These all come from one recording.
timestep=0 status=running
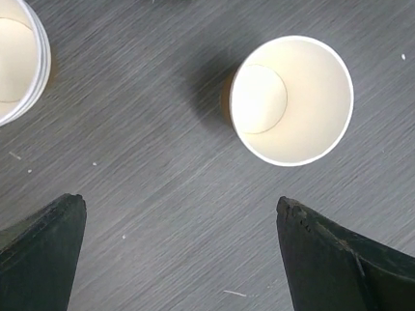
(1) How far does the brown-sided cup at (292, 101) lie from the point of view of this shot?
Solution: around 0.340 meters
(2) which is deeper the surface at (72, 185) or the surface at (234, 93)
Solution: the surface at (72, 185)
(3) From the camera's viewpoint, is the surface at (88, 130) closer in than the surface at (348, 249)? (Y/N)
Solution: N
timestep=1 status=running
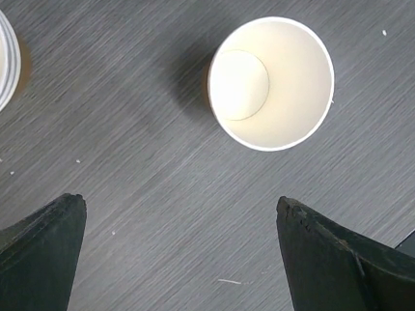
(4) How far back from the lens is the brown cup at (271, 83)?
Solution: around 0.339 meters
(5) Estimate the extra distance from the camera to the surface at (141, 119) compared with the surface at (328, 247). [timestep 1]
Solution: around 0.232 meters
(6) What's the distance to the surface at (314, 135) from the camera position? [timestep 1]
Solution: around 0.367 meters
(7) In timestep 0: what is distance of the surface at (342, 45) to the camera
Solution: around 0.356 meters
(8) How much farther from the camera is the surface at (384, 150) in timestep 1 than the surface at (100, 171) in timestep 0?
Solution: 0.054 meters
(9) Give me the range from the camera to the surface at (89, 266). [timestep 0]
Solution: around 0.345 meters
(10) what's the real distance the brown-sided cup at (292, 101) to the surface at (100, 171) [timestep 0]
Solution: around 0.182 meters
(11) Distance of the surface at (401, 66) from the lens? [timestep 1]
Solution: around 0.374 meters
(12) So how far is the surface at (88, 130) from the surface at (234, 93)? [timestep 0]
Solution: around 0.143 meters
